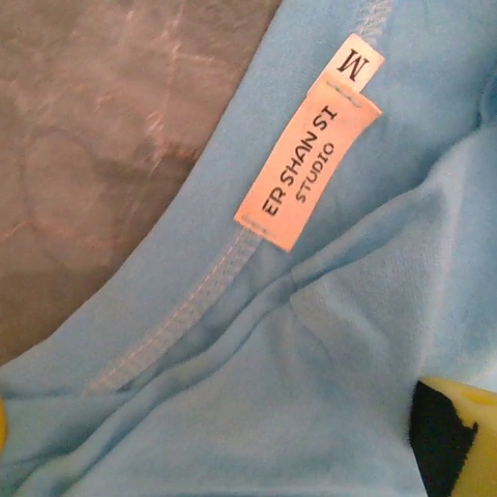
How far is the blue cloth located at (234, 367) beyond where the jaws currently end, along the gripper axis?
9 millimetres
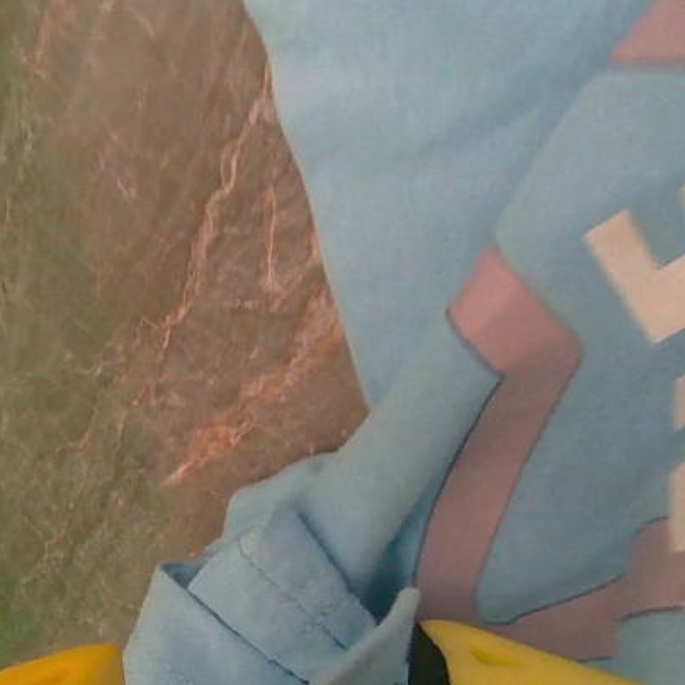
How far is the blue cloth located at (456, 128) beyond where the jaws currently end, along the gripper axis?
61 millimetres
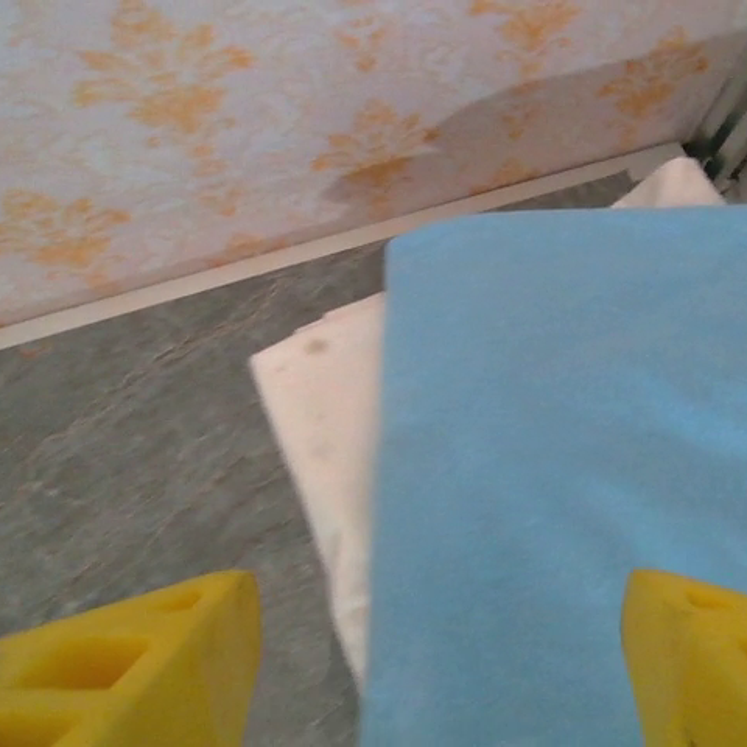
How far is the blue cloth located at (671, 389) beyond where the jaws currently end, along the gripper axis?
101 millimetres
